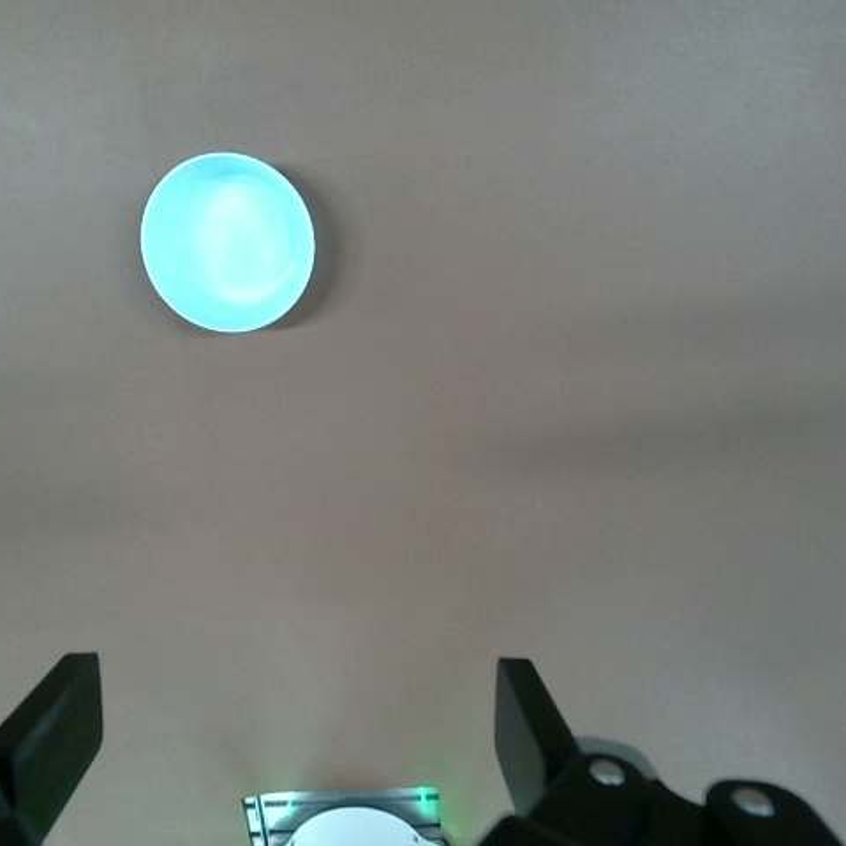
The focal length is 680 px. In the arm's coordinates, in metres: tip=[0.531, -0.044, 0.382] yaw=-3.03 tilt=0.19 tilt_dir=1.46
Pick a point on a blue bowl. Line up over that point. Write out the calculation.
Blue bowl: at (226, 221)
Where the gripper would land: (351, 354)
Error right in the picture ≈ -0.089 m
Error up in the picture ≈ 0.102 m
Picture right, in the arm's axes = (cos(yaw), sin(yaw)) = (cos(-3.03), sin(-3.03)) = (-0.994, -0.111)
Picture up, in the arm's axes = (-sin(yaw), cos(yaw)) = (0.111, -0.994)
Move = error right × picture right + error up × picture up = -0.089 × (-0.994, -0.111) + 0.102 × (0.111, -0.994) = (0.100, -0.092) m
Target = tip + move = (0.531, -0.044) + (0.100, -0.092) = (0.631, -0.136) m
Length of the move = √(0.100² + (-0.092)²) = 0.136 m
Lined up before moving (within 0.02 m)? 0.136 ≥ 0.02, so no
